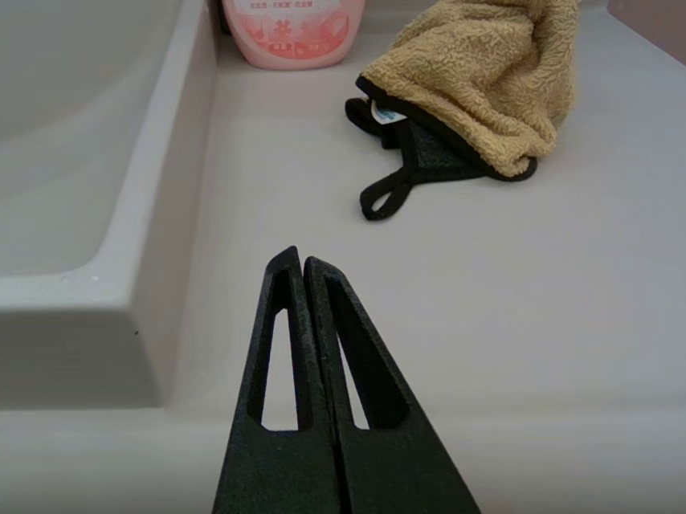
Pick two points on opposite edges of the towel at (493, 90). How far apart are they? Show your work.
Real span ≈ 12.2 cm
Opposite edges: (362, 90), (573, 90)
Apparent span = 573 - 362 = 211 px
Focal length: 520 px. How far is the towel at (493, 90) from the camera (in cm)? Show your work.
Distance from the camera = focal length * real span / apparent span = 520 * 12.2 / 211 = 30.1 cm
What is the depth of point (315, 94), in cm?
39.1
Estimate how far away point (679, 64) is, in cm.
41.0
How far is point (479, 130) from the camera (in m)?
0.30
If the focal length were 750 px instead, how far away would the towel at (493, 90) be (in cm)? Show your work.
Distance from the camera = focal length * real span / apparent span = 750 * 12.2 / 211 = 43.4 cm
